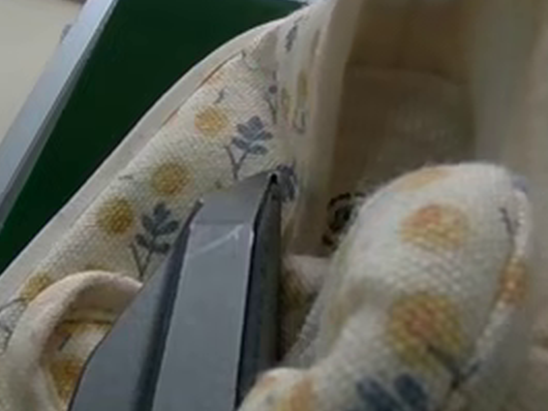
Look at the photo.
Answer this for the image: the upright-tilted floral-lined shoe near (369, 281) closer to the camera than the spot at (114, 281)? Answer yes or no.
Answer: Yes
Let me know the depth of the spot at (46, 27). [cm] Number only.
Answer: 24.9
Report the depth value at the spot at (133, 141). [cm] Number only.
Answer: 13.2
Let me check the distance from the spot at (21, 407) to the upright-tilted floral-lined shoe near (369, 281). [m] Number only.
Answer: 0.055
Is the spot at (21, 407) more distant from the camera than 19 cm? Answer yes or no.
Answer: No
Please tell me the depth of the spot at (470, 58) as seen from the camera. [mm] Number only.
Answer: 96
